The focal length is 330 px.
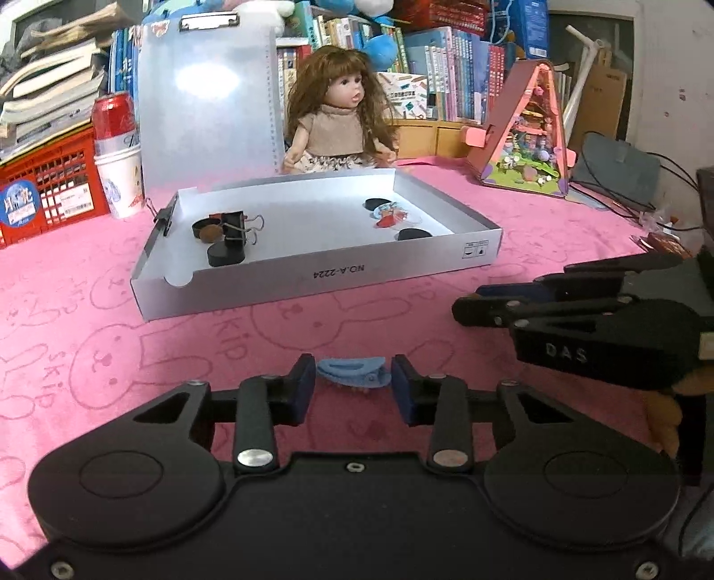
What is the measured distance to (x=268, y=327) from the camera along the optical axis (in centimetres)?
21.0

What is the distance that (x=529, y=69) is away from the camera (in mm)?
423

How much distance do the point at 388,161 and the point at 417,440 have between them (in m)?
0.436

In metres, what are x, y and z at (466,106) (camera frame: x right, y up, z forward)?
(0.263, 0.415, 0.683)

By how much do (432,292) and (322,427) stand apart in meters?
0.138

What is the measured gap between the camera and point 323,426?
150 mm

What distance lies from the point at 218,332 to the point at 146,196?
0.332 metres

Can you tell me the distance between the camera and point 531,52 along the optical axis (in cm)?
62.0

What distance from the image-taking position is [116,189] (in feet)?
1.212

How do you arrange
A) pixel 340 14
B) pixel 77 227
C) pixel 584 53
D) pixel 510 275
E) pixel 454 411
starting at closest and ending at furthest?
pixel 454 411 < pixel 510 275 < pixel 77 227 < pixel 340 14 < pixel 584 53

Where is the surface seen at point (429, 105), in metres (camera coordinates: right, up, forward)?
(0.155, 0.367, 0.617)

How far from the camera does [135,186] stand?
1.290 ft

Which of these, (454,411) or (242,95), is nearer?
(454,411)

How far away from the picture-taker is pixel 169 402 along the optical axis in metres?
0.079

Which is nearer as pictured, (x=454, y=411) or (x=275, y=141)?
(x=454, y=411)

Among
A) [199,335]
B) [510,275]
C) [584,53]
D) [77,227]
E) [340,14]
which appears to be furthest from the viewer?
[584,53]

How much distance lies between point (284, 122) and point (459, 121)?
41.9 centimetres

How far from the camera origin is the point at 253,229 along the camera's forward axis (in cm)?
33.1

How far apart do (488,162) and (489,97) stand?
34.0cm

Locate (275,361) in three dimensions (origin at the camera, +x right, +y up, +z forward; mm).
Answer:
(-47, -46, 186)

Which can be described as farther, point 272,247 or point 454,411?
point 272,247

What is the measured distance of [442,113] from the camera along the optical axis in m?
0.642

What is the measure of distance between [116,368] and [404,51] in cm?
74.3
